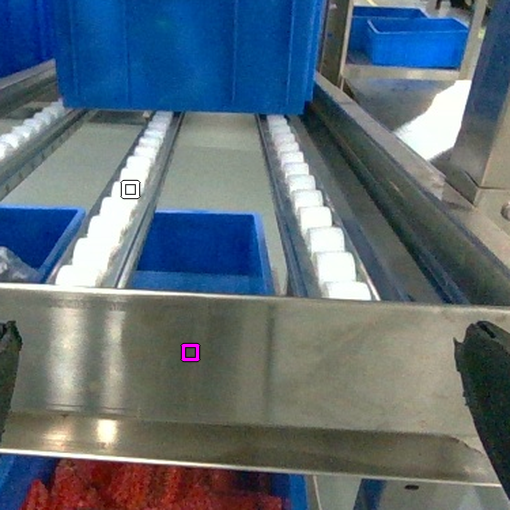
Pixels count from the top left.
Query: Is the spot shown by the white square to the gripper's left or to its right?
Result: left
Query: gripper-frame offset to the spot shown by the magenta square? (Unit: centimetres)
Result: 1 to the left, 10 down, 10 forward
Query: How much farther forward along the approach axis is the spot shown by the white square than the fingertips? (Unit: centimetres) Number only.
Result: 33
